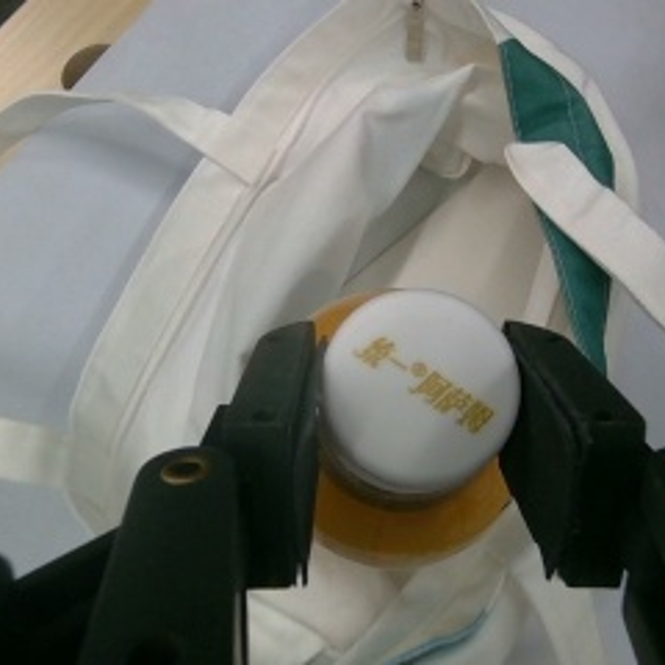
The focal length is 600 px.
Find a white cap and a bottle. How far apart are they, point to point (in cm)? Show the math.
White cap: pixel (419, 361), depth: about 9.3 cm
Bottle: pixel (419, 400), depth: about 9.1 cm
Gap across the image: about 0.6 cm
Depth gap = 9.3 - 9.1 = 0.2 cm
Total distance = sqrt(gap across the image^2 + depth gap^2) = sqrt(0.6^2 + 0.2^2) = 0.6 cm
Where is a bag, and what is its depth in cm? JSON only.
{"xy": [419, 123], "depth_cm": 26.9}
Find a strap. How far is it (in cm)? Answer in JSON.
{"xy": [583, 206], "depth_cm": 23.2}
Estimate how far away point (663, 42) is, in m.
0.373
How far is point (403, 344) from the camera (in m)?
0.095
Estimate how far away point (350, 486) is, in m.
0.100
